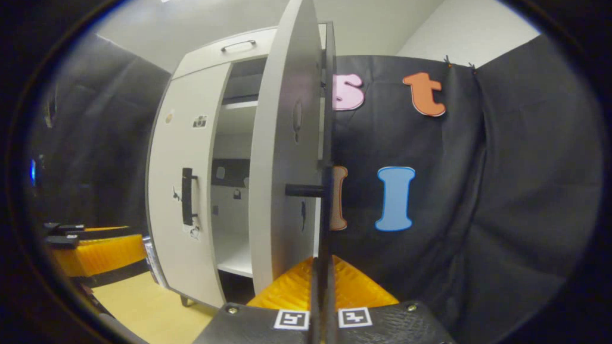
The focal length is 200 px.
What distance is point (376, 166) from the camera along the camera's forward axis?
0.770 m

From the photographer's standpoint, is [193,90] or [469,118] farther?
[469,118]

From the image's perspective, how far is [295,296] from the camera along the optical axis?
0.076 m

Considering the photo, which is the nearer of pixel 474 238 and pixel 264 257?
pixel 264 257

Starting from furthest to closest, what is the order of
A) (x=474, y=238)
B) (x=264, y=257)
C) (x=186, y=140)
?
(x=474, y=238) > (x=186, y=140) > (x=264, y=257)

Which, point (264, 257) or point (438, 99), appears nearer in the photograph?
point (264, 257)

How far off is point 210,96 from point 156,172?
290 millimetres

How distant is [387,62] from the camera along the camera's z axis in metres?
0.774

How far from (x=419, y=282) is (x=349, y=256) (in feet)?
1.389

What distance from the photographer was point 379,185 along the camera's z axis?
0.765m

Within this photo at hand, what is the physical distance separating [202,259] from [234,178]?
0.368 metres

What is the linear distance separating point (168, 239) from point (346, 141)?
79.3cm

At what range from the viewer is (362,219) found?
782 millimetres

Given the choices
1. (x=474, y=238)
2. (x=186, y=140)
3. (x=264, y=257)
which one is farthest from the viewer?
(x=474, y=238)

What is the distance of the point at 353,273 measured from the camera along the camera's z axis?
98 millimetres

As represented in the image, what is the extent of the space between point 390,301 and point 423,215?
802 millimetres

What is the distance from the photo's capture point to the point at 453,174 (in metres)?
0.642

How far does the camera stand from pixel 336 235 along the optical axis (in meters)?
0.808

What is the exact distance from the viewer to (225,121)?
0.524m

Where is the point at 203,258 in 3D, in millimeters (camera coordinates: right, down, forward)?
(-271, 248, 397)

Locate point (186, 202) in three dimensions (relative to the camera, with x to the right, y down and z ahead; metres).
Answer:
(-0.274, 0.076, 0.370)

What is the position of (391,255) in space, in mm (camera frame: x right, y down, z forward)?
(387, 436, 736)

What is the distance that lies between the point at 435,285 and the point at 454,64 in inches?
53.23
